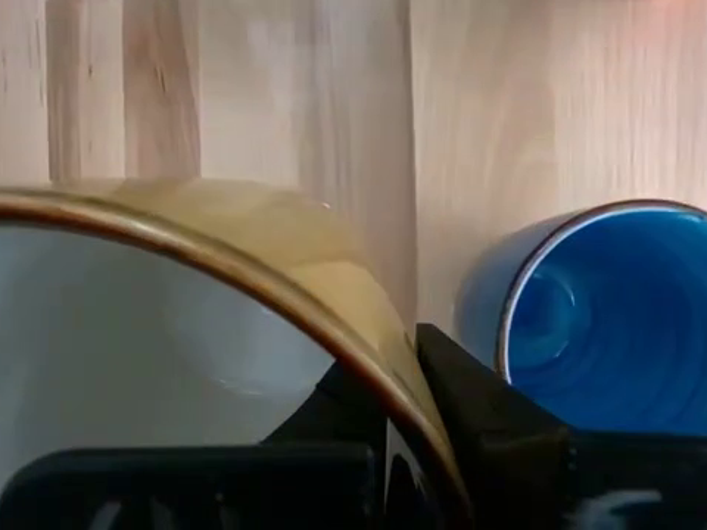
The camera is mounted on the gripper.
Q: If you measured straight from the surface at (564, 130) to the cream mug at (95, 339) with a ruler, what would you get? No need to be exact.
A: 9 inches.
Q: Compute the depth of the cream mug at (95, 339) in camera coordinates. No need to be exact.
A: 5 inches.
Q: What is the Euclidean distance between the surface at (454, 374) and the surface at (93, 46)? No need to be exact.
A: 12 inches.
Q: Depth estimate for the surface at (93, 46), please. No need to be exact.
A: 11 inches.
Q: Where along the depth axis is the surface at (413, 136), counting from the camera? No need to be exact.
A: 10 inches.
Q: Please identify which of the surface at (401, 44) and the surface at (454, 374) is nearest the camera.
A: The surface at (454, 374).
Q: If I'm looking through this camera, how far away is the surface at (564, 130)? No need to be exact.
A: 9 inches.
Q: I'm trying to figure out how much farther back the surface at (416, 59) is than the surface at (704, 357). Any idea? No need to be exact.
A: 3 inches.
